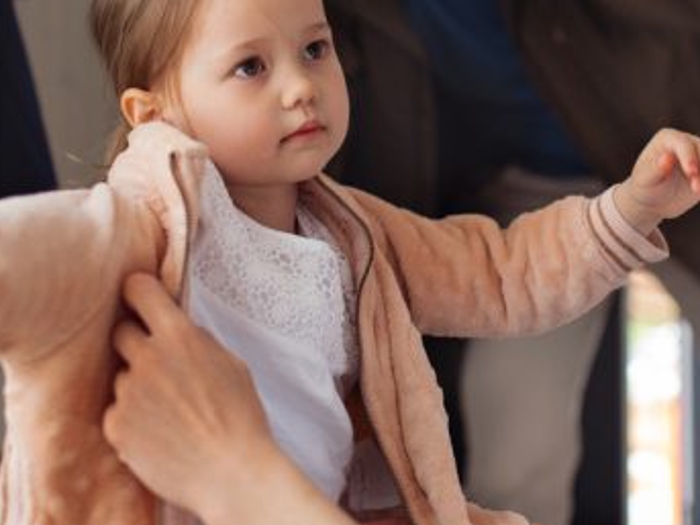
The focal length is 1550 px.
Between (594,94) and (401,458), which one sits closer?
(401,458)

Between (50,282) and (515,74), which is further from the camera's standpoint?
(515,74)

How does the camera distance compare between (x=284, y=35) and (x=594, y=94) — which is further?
(x=594, y=94)

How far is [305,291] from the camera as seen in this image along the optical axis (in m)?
1.17

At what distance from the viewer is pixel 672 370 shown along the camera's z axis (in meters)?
2.89

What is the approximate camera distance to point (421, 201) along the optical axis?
9.10 ft

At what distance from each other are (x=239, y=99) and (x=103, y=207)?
221 millimetres

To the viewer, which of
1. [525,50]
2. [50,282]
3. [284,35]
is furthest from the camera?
[525,50]

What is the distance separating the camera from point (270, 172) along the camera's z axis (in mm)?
1165

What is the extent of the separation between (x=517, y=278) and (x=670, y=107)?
63.4 inches

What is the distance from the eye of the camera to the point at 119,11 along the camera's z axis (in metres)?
1.22

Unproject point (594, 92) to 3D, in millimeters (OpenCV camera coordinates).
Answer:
(445, -308, 2776)

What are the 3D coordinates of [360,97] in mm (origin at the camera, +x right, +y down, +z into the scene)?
(19, -295, 2760)

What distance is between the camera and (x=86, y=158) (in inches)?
101

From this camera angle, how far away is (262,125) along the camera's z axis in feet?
3.76

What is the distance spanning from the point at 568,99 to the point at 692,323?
1.59 feet

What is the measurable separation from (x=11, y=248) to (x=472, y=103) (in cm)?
201

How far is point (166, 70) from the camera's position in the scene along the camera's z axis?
3.94ft

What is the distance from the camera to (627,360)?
9.40 feet

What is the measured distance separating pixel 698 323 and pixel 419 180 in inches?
23.3

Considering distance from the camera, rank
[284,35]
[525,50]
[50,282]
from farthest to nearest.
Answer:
[525,50] > [284,35] > [50,282]

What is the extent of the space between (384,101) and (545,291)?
59.9 inches

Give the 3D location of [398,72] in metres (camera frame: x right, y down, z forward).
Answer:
(0.09, -0.34, 2.76)
